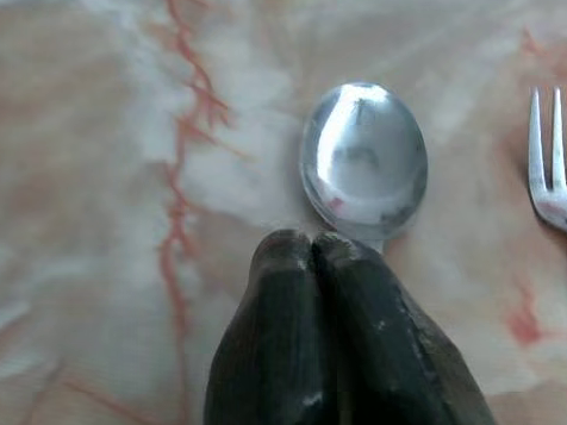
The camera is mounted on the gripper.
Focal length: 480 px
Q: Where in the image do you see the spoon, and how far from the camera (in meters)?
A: column 365, row 163, 0.154 meters
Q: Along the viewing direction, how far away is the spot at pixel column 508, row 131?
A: 0.173 meters
